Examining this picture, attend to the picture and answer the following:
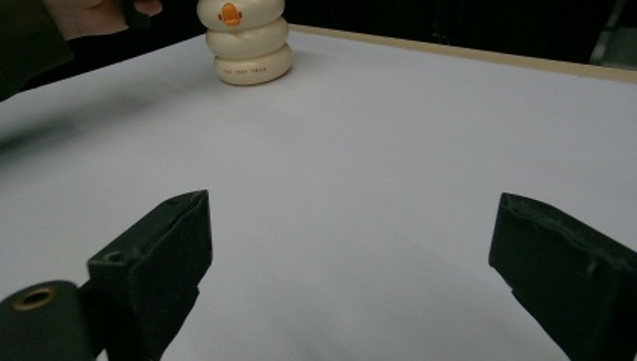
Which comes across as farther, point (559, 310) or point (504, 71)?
point (504, 71)

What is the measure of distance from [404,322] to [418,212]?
0.076m

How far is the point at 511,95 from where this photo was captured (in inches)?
12.29

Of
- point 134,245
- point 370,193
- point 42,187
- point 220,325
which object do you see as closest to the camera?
point 134,245

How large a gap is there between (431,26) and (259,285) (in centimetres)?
159.6

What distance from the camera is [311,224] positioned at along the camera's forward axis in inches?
8.51

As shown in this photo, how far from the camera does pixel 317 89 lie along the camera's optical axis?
378 millimetres

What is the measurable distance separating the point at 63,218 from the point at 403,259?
257mm

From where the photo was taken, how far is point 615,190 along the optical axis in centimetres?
20.5

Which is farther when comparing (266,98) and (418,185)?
(266,98)

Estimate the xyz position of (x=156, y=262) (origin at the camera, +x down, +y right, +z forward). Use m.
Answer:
(0.016, -0.032, 0.065)

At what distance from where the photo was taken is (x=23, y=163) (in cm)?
33.0

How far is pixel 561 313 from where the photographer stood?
0.070 meters

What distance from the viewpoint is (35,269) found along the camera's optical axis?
0.708ft

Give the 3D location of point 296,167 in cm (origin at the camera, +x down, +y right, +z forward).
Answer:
(-1.0, -1.7, 26.6)

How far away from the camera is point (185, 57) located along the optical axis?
0.536 metres

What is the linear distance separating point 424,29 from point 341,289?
1.560 metres

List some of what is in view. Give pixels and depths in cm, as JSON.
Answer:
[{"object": "cream holder", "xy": [245, 38], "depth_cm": 37.0}]
